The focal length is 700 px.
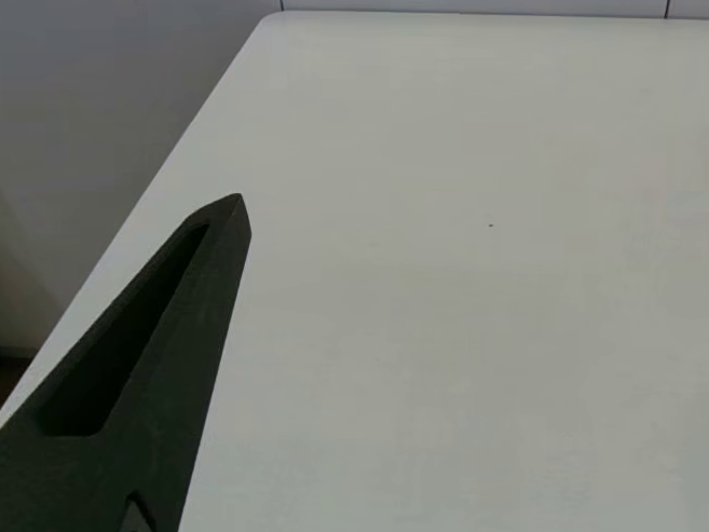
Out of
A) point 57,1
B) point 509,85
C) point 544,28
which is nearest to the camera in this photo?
point 509,85

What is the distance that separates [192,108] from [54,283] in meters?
0.426

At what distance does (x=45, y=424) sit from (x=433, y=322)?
312mm

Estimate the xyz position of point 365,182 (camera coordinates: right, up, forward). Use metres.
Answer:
(0.009, 0.057, 0.484)

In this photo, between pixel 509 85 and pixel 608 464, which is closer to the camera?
pixel 608 464

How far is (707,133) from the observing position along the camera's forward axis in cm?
50.0

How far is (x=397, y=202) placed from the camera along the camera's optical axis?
1.527ft

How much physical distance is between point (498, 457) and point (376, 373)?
0.077 metres

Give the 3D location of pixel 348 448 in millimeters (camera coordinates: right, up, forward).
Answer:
(-2, -85, 334)

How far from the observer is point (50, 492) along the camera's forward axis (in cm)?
7.3

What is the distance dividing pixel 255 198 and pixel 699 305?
0.291 metres

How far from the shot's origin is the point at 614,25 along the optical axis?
0.643 m

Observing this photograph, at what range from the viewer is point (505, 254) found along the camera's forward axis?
1.378 feet

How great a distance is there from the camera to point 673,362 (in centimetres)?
34.9

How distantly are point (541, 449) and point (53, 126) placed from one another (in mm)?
765

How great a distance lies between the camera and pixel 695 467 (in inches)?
12.02

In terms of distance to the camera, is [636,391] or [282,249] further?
[282,249]

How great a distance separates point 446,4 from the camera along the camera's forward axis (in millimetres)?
684

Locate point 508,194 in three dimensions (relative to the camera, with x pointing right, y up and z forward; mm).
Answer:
(106, 48, 463)

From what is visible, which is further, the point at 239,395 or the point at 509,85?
the point at 509,85

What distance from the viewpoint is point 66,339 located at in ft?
1.309

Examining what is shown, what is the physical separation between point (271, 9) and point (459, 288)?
1.468 ft

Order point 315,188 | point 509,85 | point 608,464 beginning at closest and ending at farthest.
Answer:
point 608,464, point 315,188, point 509,85
